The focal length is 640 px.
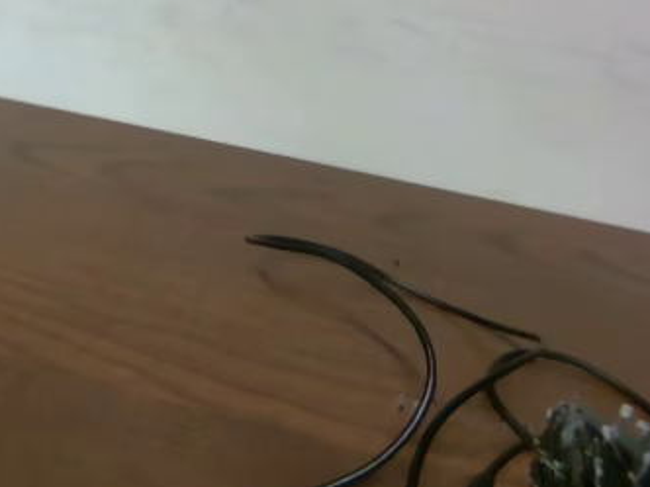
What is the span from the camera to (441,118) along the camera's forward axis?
0.584 m

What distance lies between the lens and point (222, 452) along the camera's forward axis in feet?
0.985

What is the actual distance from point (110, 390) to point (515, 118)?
41.8 cm

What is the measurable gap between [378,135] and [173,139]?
0.192 metres

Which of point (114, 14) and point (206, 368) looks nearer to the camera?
point (206, 368)

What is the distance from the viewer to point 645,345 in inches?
18.26

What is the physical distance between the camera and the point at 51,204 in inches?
17.86

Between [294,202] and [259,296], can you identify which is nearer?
[259,296]

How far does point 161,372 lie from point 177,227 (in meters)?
0.155

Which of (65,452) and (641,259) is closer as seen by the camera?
(65,452)

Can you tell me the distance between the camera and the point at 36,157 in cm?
51.3

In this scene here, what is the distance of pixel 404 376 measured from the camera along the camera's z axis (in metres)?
0.378

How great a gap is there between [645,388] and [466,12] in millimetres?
309

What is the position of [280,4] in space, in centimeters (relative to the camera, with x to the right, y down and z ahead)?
(-3.9, -20.6, 54.9)

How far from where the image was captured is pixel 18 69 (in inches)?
23.44

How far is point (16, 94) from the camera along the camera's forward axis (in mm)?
609

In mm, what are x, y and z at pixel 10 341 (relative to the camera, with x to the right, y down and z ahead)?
(-173, 54, 326)
